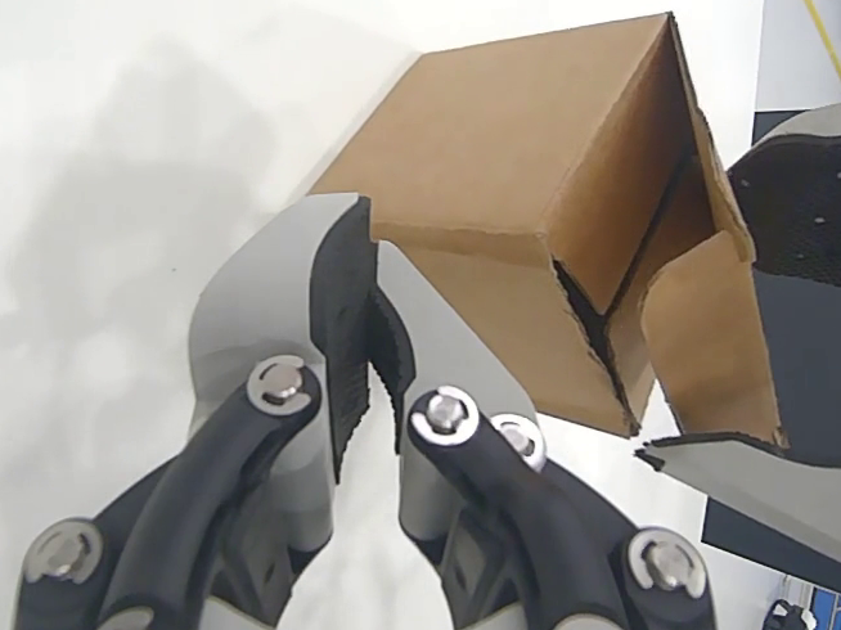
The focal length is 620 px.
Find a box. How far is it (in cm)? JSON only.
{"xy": [552, 181], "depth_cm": 13.1}
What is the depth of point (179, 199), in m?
0.148
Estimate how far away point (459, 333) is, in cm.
10.2
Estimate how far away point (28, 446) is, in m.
0.126
